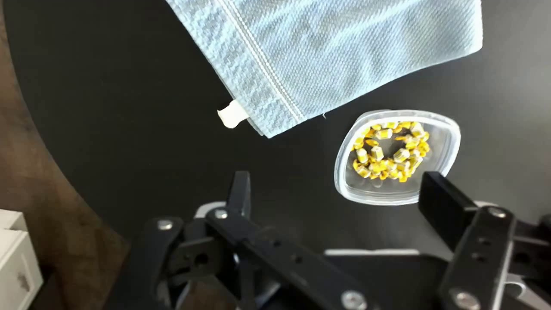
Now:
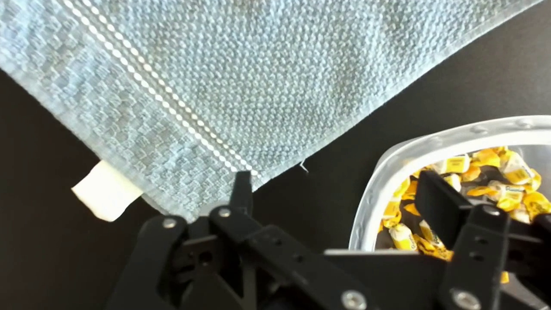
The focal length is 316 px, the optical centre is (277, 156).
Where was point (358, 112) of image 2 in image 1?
[353, 95]
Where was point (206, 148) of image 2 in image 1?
[282, 101]
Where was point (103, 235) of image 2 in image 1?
[223, 134]
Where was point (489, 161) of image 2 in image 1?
[405, 125]
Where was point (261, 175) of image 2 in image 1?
[304, 116]
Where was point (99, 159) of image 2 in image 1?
[233, 98]
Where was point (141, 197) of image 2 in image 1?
[246, 119]
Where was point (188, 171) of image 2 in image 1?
[272, 110]
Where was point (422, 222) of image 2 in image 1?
[372, 149]
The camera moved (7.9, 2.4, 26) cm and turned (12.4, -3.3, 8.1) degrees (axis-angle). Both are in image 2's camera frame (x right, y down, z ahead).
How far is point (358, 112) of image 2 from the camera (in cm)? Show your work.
In image 1: (353, 95)
Lens distortion: small
With the camera's turn undone = (353, 95) rotated by (-12.4, 3.3, -8.1) degrees = (366, 152)
Shift in y = 152 − 112 = 40 px
Pixels from centre = 152 − 156 = -4 px
Depth = (focal length × move down − pixels from centre × move ahead) ÷ shift = (316 × 2.4 − (-4) × 26) ÷ 40 = (758.4 − (-104)) ÷ 40 = 862.4 ÷ 40 = 21.6 cm
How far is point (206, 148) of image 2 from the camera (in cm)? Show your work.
In image 1: (282, 101)
Lens distortion: small
With the camera's turn undone = (282, 101) rotated by (-12.4, 3.3, -8.1) degrees = (297, 168)
Shift in x = 297 − 206 = 91 px
Pixels from centre = 297 − 277 = 20 px
Depth = (focal length × move right − pixels from centre × move ahead) ÷ shift = (316 × 7.9 − 20 × 26) ÷ 91 = (2496.4 − 520) ÷ 91 = 1976.4 ÷ 91 = 21.7 cm
